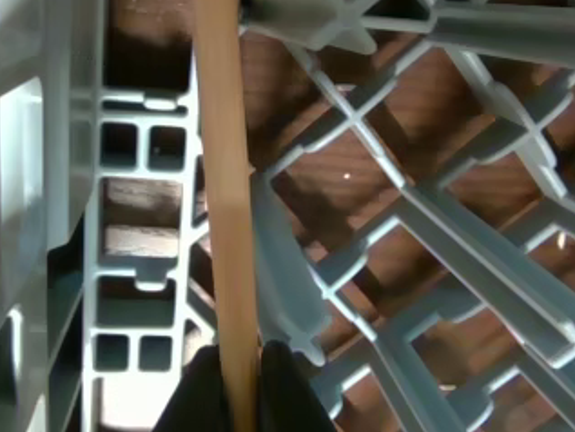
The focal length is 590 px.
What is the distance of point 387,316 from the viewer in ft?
0.71

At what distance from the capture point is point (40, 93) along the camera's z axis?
106 mm

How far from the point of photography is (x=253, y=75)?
17.6 cm

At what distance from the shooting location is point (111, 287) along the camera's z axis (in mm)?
181

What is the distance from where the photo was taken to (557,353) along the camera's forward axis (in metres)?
0.11

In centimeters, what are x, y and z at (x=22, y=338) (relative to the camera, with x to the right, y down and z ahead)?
(-5.1, 2.3, 10.9)

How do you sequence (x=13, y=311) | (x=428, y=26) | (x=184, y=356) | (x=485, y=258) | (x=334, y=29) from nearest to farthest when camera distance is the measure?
(x=334, y=29) → (x=13, y=311) → (x=485, y=258) → (x=428, y=26) → (x=184, y=356)

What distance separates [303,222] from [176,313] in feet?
0.17

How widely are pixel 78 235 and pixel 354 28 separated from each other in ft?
0.39

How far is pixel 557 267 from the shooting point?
22.2 centimetres

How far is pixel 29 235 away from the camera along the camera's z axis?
114 mm

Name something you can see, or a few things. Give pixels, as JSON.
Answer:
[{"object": "wooden chopsticks", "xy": [218, 126]}]

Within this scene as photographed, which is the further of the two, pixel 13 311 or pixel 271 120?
pixel 271 120

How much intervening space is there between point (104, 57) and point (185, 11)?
0.088 ft

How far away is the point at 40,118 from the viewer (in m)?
0.11

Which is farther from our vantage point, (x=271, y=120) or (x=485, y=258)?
(x=271, y=120)

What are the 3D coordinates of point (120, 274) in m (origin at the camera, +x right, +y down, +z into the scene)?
(-0.050, 0.018, 0.173)

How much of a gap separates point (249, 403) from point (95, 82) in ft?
0.33
